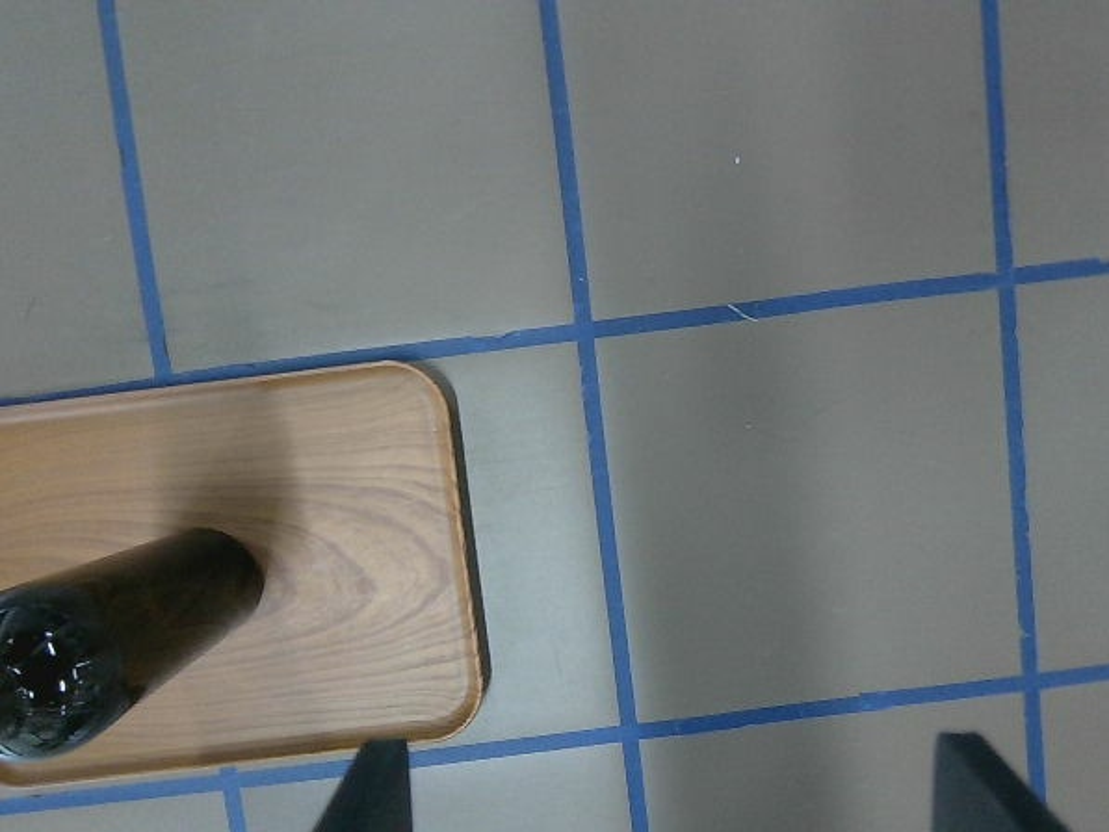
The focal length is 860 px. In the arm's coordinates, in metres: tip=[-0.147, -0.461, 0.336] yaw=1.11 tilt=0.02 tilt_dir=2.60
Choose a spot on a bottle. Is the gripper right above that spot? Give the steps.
Bottle: pixel (97, 632)
Going straight down, the gripper lands at: (620, 495)
Gap right in the image ~ -0.214 m
Gap up in the image ~ -0.030 m
Image right, in the arm's axes = (cos(yaw), sin(yaw)) = (cos(1.11), sin(1.11)) = (0.445, 0.896)
Image up, in the arm's axes = (-sin(yaw), cos(yaw)) = (-0.896, 0.445)
Move = gap right * image right + gap up * image up = -0.214 * (0.445, 0.896) + (-0.030) * (-0.896, 0.445) = (-0.068, -0.205) m
Target = tip + move = (-0.147, -0.461) + (-0.068, -0.205) = (-0.215, -0.666) m
Distance to move = sqrt((-0.068)**2 + (-0.205)**2) = 0.216 m
Lined up (within 0.02 m)? 0.216 >= 0.02, so no
